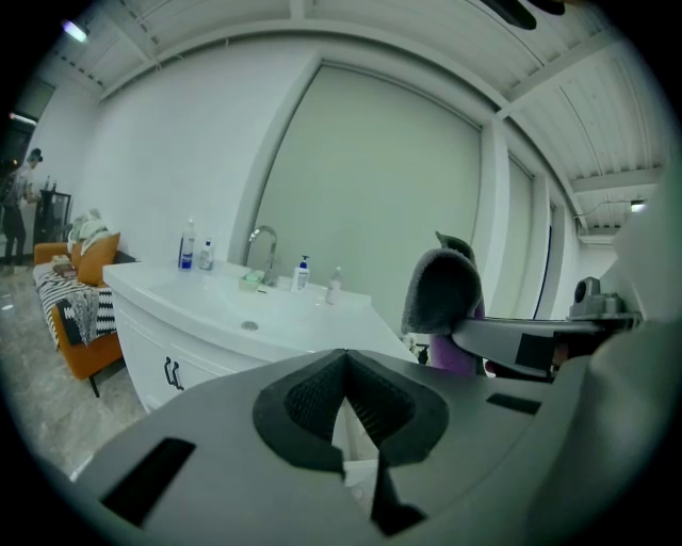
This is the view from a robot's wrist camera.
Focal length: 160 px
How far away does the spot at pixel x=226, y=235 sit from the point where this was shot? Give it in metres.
Roughly 0.693 m from the viewpoint.
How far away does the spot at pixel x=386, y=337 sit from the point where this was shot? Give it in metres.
Roughly 0.459 m from the viewpoint.
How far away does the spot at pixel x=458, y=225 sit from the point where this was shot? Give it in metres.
Roughly 1.034 m from the viewpoint.
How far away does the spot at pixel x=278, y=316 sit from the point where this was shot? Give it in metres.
Roughly 0.625 m from the viewpoint.
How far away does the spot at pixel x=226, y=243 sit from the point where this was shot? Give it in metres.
Roughly 0.699 m from the viewpoint.
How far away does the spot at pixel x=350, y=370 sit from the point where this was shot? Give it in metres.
Roughly 0.095 m from the viewpoint.
